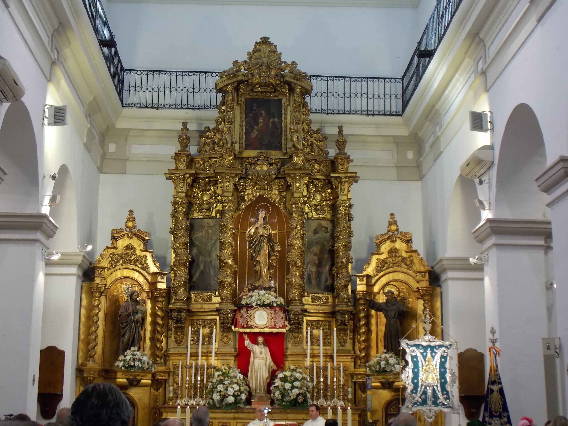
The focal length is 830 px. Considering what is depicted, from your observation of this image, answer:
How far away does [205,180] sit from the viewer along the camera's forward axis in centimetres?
1571

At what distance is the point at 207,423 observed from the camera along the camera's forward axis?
6718mm

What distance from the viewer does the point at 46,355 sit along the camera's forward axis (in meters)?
13.7

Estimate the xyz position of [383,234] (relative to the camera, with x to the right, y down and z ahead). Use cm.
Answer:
(186, 40, 1540)

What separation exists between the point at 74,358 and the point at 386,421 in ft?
18.2

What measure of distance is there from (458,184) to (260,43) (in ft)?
15.8

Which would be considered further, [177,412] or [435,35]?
[435,35]

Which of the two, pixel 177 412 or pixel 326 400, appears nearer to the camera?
pixel 177 412

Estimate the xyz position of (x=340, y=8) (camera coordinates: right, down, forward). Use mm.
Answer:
(1243, -4526, 18401)

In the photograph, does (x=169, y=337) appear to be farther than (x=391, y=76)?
No

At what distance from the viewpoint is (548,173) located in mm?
9196

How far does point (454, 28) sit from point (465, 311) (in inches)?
195

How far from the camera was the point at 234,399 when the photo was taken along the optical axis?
13.2 meters

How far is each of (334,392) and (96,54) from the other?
7.10 m

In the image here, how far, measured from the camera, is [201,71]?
1755cm

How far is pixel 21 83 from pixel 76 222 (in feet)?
15.1

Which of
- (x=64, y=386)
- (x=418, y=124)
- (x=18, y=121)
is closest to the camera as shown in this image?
(x=18, y=121)

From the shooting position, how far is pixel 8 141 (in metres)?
11.4

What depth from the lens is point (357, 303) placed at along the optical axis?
602 inches

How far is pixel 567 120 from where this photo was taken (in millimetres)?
9051

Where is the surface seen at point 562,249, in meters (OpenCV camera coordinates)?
(3.07, 0.40, 9.10)

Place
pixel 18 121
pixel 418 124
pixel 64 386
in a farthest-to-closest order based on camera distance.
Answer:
pixel 418 124 → pixel 64 386 → pixel 18 121

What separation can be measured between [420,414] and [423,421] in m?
0.22
